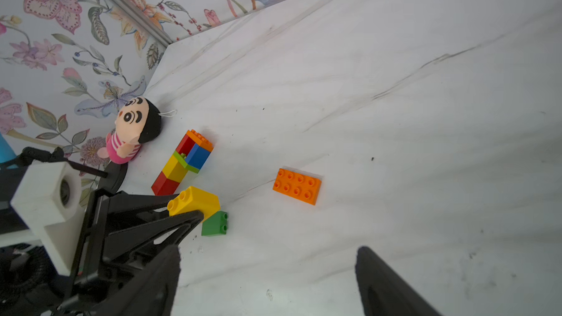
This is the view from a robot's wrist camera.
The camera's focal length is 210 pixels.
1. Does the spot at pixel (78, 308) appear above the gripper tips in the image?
No.
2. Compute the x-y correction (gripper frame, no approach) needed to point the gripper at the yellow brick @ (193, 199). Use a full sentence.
The alignment correction needed for the yellow brick @ (193, 199) in the end effector's frame is 6.8 centimeters left and 4.1 centimeters down.
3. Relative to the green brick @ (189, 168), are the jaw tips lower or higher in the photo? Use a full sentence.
In the photo, the jaw tips appear lower than the green brick @ (189, 168).
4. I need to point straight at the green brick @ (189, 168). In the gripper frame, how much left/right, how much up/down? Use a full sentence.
The alignment correction needed for the green brick @ (189, 168) in the end effector's frame is 15.1 centimeters left and 13.1 centimeters down.
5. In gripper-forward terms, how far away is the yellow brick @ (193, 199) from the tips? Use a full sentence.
Along where the gripper points, the separation between its tips and the yellow brick @ (193, 199) is 8.7 centimeters.
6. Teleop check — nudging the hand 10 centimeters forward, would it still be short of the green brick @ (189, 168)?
Yes.
